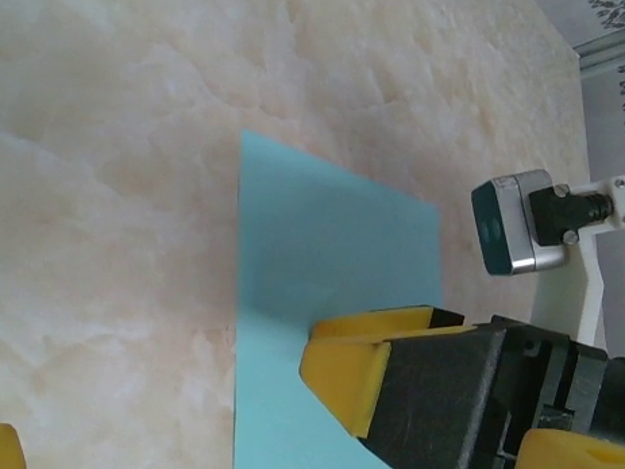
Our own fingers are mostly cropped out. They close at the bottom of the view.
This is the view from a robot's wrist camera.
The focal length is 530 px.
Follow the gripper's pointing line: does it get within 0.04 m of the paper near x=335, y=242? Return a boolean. false
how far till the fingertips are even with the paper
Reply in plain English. 0.208 m.
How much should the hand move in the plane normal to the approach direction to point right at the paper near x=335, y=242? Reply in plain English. Go 0.038 m right and 0.052 m down.
